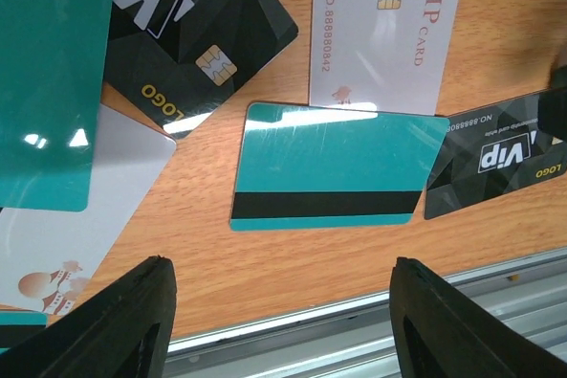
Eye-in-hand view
If a card slides sideways across the lens and the black VIP card at x=199, y=21 is still visible after the white VIP card at x=383, y=5 is hidden, which side did the card come from, right or left?
right
Suppose the robot picks up the black VIP card at x=199, y=21, then the white VIP card at x=383, y=5. Which way does its hand move between the picks, right or left?
right
